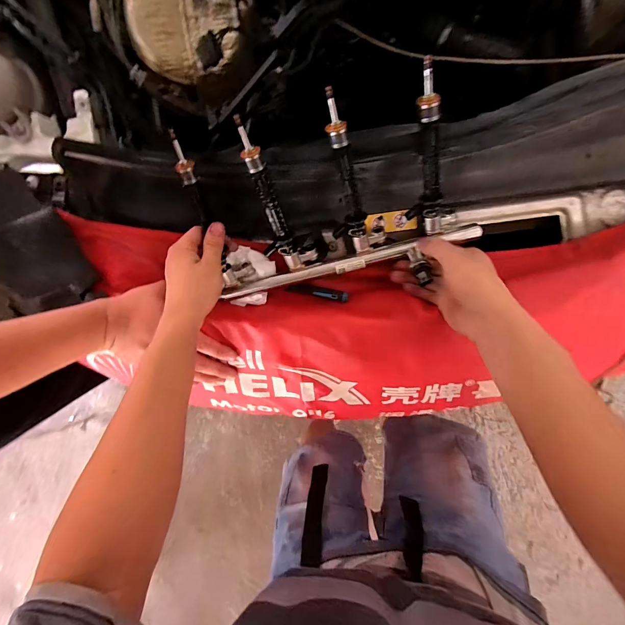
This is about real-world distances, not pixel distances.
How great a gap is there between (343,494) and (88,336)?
49.3cm

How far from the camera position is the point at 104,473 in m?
0.291

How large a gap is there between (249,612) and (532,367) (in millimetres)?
288

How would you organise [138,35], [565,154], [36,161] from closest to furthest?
[565,154] → [138,35] → [36,161]

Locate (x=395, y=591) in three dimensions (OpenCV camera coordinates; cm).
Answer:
(7.1, 23.5, 29.3)

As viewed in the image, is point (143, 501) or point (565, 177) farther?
point (565, 177)

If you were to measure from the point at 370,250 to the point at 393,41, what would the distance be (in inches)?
14.69

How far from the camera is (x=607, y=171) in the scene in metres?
0.380

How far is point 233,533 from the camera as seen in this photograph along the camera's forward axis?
1.422 m

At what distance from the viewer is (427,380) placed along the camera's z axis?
1.441 ft

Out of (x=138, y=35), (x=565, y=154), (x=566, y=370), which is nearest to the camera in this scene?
(x=566, y=370)

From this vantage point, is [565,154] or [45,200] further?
[45,200]

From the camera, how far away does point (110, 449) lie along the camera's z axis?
29.8 centimetres

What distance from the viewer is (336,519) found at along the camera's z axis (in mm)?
561

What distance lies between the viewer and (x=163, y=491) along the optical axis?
305 mm

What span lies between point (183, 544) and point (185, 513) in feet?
0.429

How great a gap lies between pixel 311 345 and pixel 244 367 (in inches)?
4.21

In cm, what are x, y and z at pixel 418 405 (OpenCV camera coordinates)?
(15.4, 13.3, 48.2)

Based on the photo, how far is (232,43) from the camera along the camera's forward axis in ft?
1.403

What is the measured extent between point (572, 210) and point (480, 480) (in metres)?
0.503

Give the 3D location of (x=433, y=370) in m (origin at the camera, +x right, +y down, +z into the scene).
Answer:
(0.158, 0.074, 0.429)

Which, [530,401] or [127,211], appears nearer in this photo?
[530,401]

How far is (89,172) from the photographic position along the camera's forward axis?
415 millimetres
